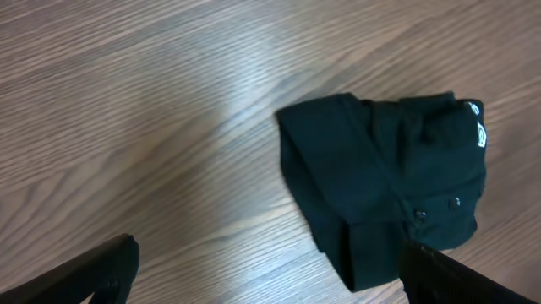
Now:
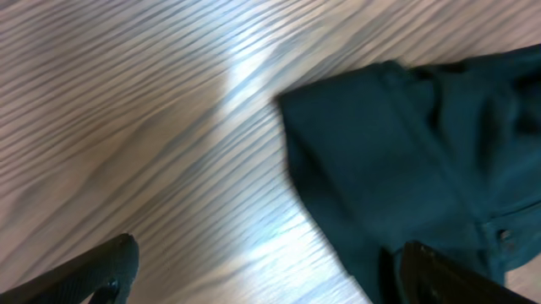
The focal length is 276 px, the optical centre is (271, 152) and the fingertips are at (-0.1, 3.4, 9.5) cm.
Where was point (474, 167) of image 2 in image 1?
[395, 162]
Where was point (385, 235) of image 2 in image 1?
[343, 209]
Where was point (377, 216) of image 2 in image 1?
[337, 194]
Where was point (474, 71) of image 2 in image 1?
[403, 105]
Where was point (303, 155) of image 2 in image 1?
[291, 151]
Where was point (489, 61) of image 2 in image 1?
[414, 100]
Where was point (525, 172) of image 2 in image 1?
[426, 169]
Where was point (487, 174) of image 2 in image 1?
[403, 168]
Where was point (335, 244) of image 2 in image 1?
[310, 222]
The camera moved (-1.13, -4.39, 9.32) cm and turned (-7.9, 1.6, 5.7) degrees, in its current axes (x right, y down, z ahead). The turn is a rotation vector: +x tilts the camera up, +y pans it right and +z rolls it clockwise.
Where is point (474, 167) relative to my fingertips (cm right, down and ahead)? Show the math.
In image 1: (395, 162)
Lens distortion: small
Without the rotation = (395, 162) rotated by (7.9, -1.6, -5.7) degrees = (385, 112)
Parallax in x = 385 - 474 = -89 px
Pixels from centre = 385 - 271 = 114 px
Depth = (focal length * move right - pixels from centre * move ahead) / parallax = (276 * (-1.13) - 114 * 9.32) / (-89) = (-311.88 - 1062.48) / (-89) = -1374.36 / (-89) = 15.4 cm
Right of the camera ~ 11.5 cm
Down from the camera ~ 0.9 cm
From the fingertips = (right, down, depth) - fingertips = (11.5, 0.9, 15.4) - (-0.1, 3.4, 9.5) = (11.6, -2.5, 5.9) cm
Is that point where the fingertips would close? no
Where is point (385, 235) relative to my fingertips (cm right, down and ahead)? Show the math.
In image 1: (343, 209)
Lens distortion: small
Without the rotation = (343, 209) rotated by (7.9, -1.6, -5.7) degrees = (337, 163)
Parallax in y = 163 - 235 = -72 px
Pixels from centre = 163 - 152 = 11 px
Depth = (focal length * move down - pixels from centre * move ahead) / parallax = (276 * (-4.39) - 11 * 9.32) / (-72) = (-1211.64 - 102.52) / (-72) = -1314.16 / (-72) = 18.3 cm
Right of the camera = (x - centre x) * depth / focal length = (385 - 271) * 18.3 / 276 = 7.6 cm
Down from the camera = (y - centre y) * depth / focal length = (235 - 152) * 18.3 / 276 = 5.5 cm
From the fingertips = (right, down, depth) - fingertips = (7.6, 5.5, 18.3) - (-0.1, 3.4, 9.5) = (7.7, 2.1, 8.8) cm
Is that point where the fingertips would close? no
